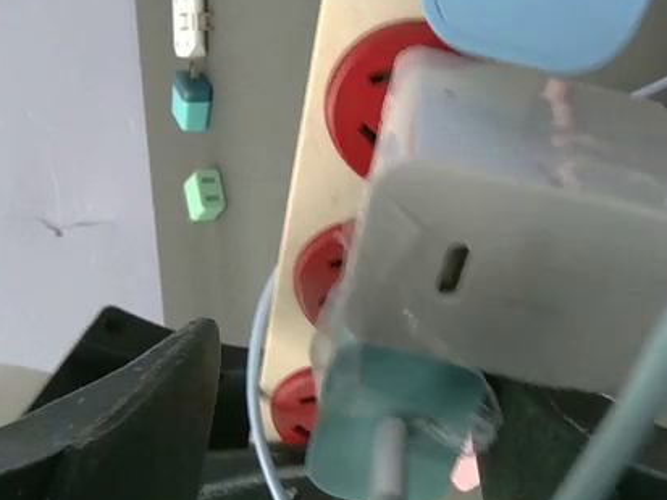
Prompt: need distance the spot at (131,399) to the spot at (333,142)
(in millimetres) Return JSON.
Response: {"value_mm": 67}

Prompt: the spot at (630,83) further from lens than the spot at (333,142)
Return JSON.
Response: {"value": true}

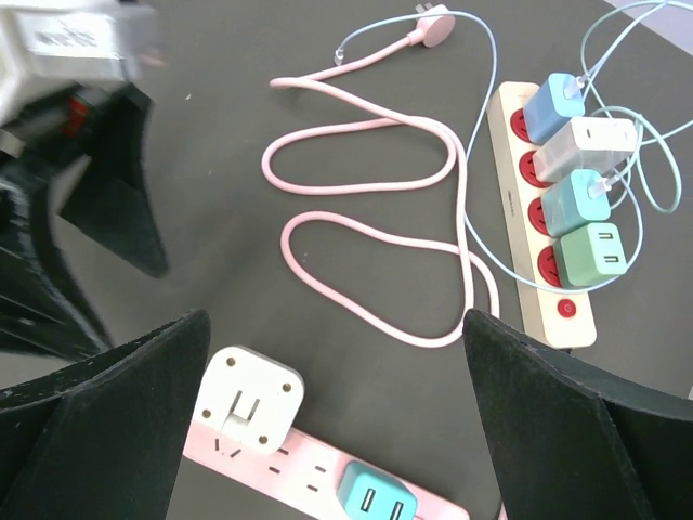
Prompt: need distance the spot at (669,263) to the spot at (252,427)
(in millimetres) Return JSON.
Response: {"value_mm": 406}

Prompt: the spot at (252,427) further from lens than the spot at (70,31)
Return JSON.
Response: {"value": true}

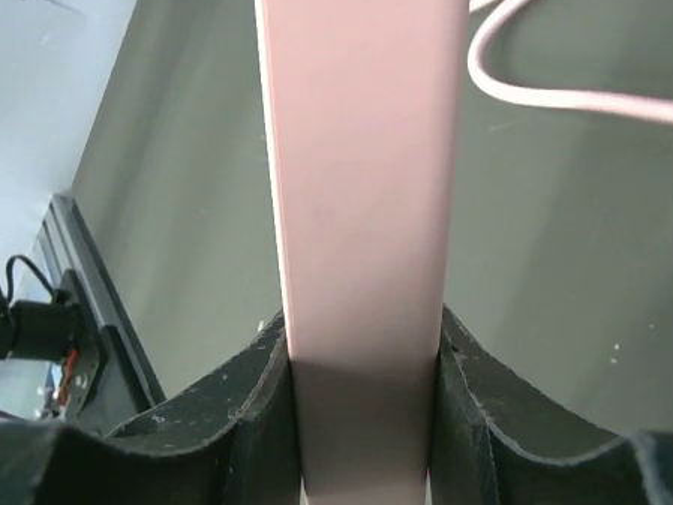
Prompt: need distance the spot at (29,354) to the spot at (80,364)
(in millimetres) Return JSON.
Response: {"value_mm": 52}

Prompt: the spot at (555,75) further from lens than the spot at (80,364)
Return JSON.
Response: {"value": false}

